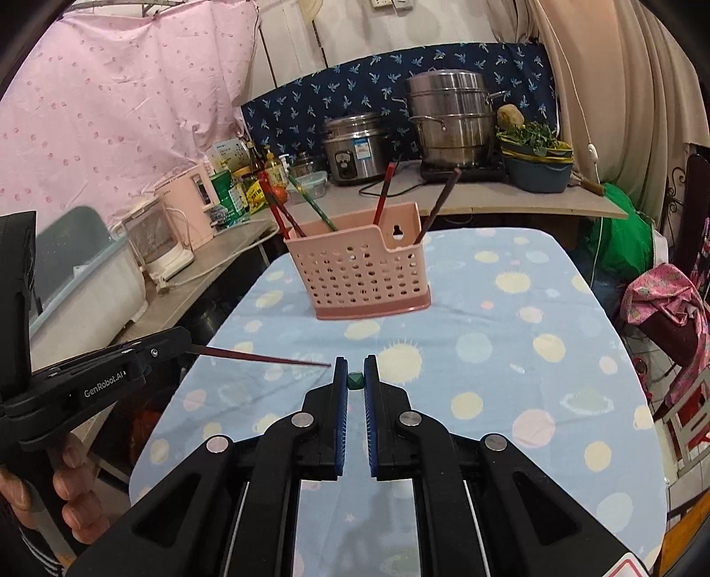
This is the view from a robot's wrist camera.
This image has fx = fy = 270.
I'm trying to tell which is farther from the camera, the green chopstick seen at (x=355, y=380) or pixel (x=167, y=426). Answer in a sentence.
Of the green chopstick seen at (x=355, y=380) and pixel (x=167, y=426), the one with the larger depth is pixel (x=167, y=426).

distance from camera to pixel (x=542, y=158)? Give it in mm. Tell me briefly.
Pixel (x=542, y=158) lies at roughly 530 mm from the camera.

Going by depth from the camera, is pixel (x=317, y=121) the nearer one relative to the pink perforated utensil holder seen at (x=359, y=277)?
nope

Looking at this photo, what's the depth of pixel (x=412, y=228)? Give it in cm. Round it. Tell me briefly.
In camera coordinates, pixel (x=412, y=228) has a depth of 39 cm.

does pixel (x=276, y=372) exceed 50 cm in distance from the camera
nope

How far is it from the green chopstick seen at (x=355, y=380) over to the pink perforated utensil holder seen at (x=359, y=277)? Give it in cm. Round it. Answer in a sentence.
From the green chopstick seen at (x=355, y=380) to the pink perforated utensil holder seen at (x=359, y=277) it is 27 cm.

